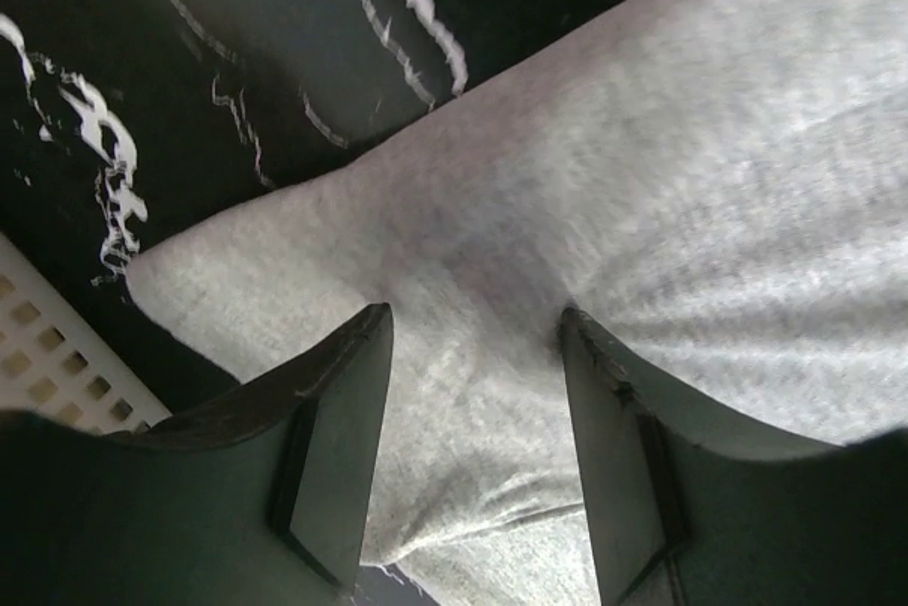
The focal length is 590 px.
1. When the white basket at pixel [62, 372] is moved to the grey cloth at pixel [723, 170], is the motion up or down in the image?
up
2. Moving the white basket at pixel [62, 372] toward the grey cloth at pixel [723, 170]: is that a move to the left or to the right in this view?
right
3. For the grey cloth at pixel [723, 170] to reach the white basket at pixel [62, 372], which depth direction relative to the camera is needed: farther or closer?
farther
